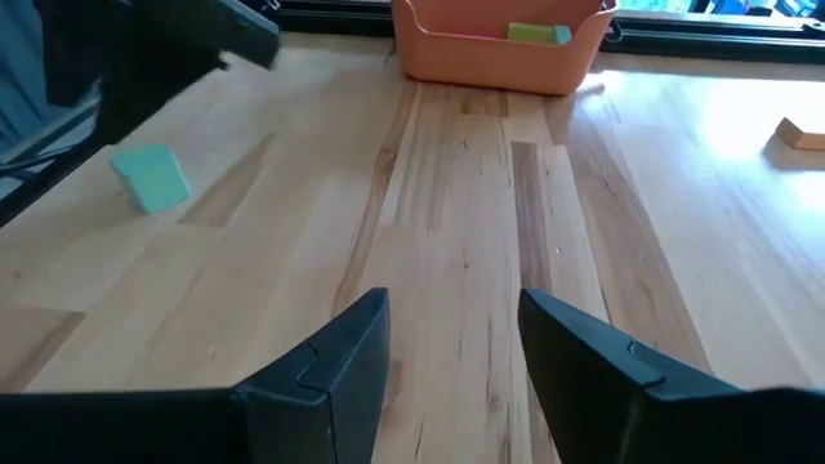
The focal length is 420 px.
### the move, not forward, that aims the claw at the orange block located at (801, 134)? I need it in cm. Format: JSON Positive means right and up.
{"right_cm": 30.0, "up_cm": 1.1}

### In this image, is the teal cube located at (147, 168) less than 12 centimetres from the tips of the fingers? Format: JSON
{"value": false}

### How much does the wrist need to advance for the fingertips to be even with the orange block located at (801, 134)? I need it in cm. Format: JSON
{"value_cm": 25.1}

